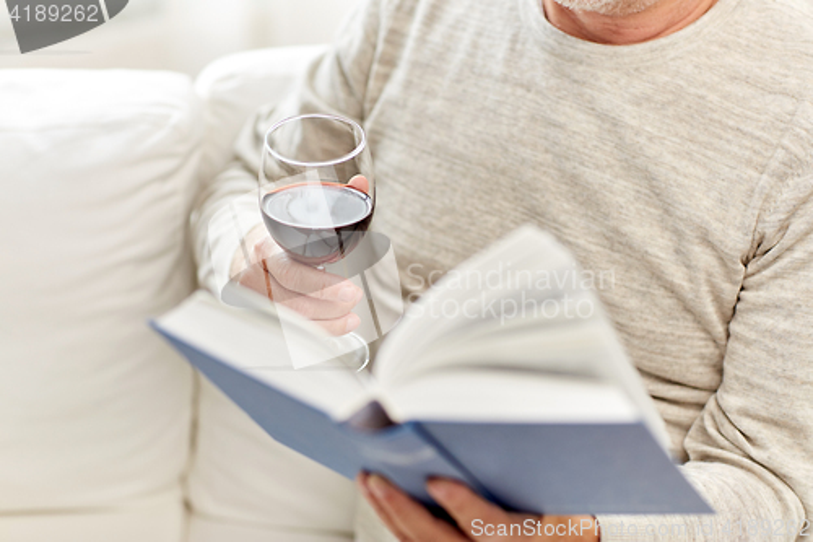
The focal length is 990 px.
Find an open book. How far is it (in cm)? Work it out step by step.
Position in the image: (462, 388)
Edges: (155, 324), (662, 422)
Size in the image = √((662 − 155)² + (422 − 324)²) = 516 px
Physical size ≈ 28.1 cm
Depth = focal length × physical size ÷ size in the image = 990 × 28.1 ÷ 516 = 53.9 cm
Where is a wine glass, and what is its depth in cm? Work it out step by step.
Position in the image: (317, 196)
Edges: (304, 114), (347, 362)
Size in the image = √((347 − 304)² + (362 − 114)²) = 252 px
Physical size ≈ 18.0 cm
Depth = focal length × physical size ÷ size in the image = 990 × 18.0 ÷ 252 = 70.7 cm
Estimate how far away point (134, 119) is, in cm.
99.1
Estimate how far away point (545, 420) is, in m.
0.501
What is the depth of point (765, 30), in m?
0.850
